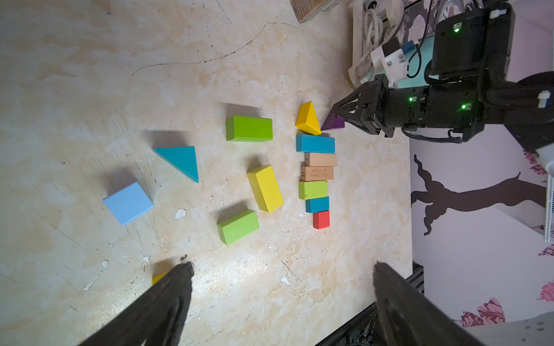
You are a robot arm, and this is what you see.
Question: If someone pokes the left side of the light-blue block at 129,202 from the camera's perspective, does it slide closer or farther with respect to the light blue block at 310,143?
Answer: closer

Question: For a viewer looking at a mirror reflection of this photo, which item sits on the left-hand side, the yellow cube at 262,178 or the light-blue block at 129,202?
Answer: the yellow cube

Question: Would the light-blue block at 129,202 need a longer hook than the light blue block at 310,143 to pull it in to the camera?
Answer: no

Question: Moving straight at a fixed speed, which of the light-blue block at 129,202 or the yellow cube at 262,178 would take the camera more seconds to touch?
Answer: the yellow cube

